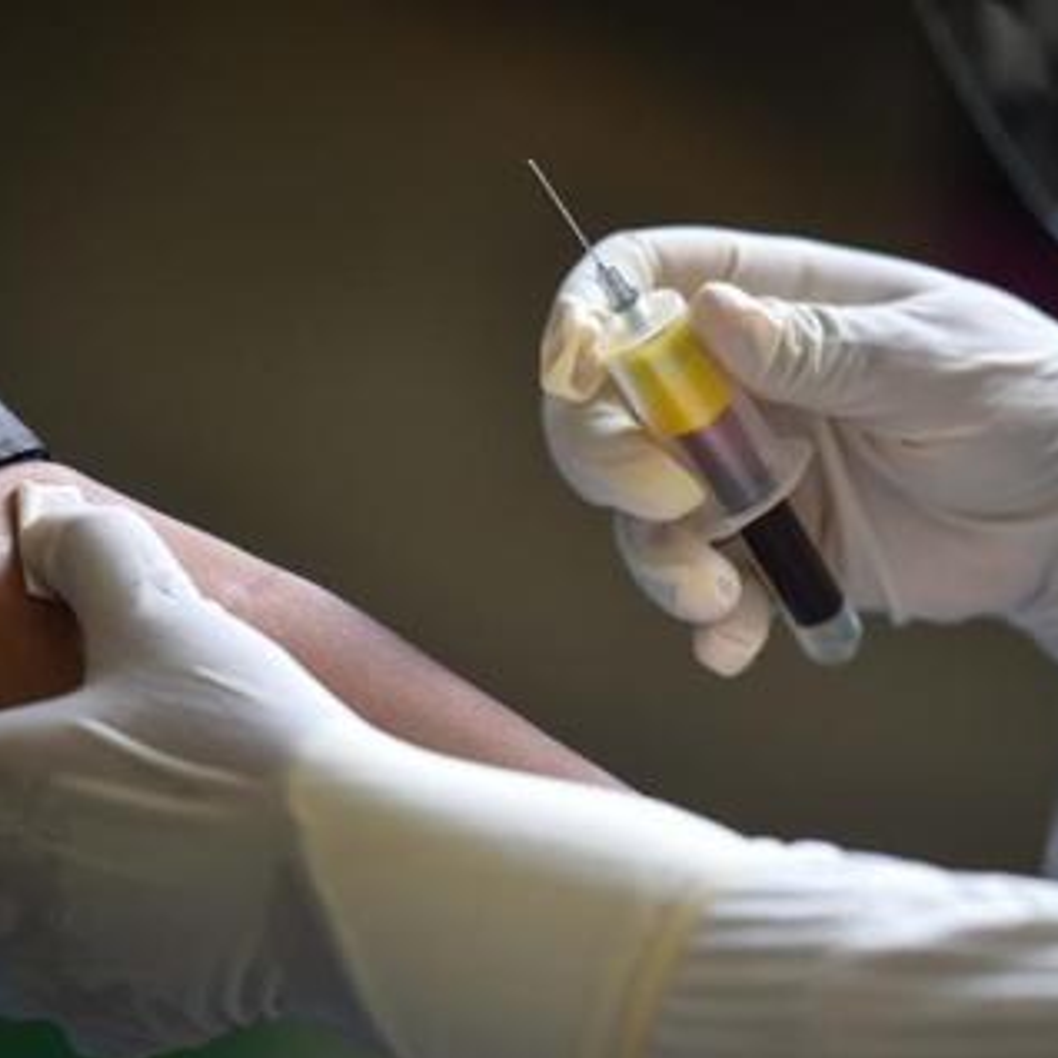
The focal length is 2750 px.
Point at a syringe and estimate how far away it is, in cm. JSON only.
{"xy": [720, 447], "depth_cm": 56.5}
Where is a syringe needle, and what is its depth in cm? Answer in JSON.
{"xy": [590, 254], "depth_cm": 56.9}
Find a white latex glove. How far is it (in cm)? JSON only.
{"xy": [1053, 530], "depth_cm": 61.7}
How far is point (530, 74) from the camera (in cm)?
79.6
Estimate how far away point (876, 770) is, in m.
0.74
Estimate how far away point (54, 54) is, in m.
0.76
